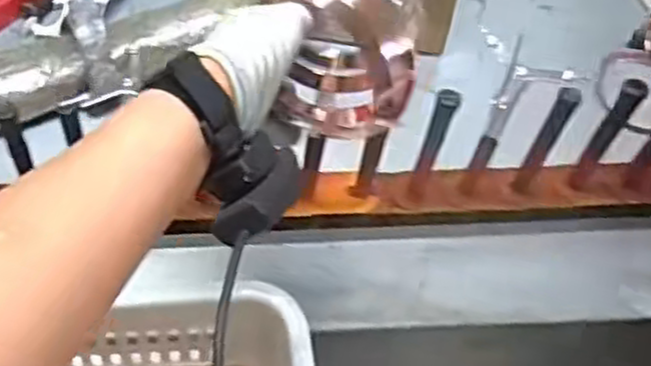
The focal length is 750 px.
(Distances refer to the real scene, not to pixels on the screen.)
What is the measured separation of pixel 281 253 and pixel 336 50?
258 millimetres

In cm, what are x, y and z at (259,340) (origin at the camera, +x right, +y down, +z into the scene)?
(-5.8, 12.9, 64.4)

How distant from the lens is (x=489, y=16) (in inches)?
36.06

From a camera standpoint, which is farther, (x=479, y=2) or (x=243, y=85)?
(x=479, y=2)

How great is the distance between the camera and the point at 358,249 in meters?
0.710

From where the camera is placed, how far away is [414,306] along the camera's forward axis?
69.0 cm

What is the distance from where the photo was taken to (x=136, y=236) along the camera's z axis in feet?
1.156

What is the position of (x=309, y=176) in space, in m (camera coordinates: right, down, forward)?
(-0.017, -0.007, 0.684)

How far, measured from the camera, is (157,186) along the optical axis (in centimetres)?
36.0

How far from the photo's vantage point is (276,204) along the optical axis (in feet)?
1.286

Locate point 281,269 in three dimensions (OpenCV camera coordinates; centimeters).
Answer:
(-4.3, 7.7, 70.3)

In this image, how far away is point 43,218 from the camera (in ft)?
0.980

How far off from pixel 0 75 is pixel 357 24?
0.440 metres

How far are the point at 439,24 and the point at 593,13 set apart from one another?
0.721 feet

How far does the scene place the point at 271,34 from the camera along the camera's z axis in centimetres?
43.5

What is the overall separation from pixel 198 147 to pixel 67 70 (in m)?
0.419

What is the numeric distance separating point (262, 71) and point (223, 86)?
3.0 cm

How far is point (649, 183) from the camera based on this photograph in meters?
0.752
